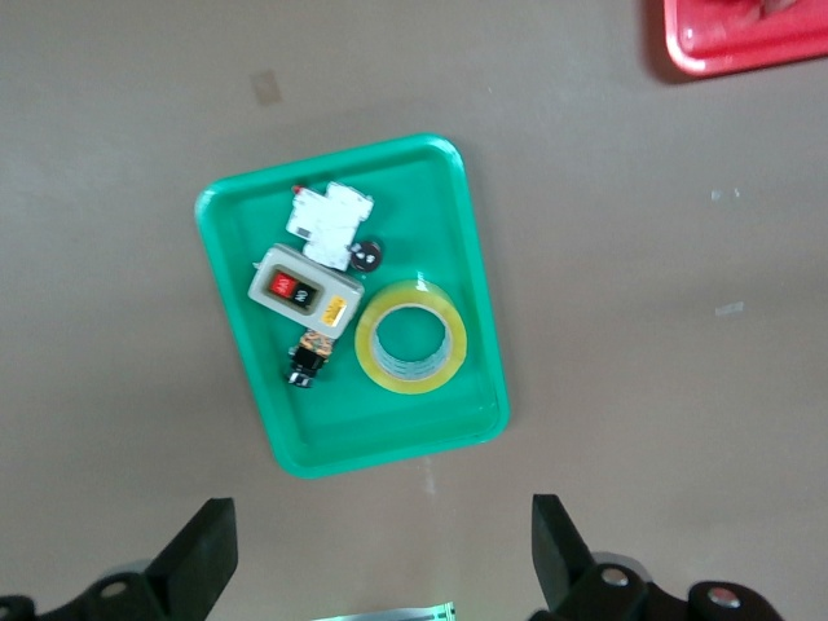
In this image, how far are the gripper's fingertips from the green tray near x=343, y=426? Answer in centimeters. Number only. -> 42.9
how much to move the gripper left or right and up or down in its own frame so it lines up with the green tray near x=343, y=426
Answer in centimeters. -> 7.7 left / 10.2 down
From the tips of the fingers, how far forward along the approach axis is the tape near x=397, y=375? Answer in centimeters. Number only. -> 35.5
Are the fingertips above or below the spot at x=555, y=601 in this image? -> above
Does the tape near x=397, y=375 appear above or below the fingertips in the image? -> above
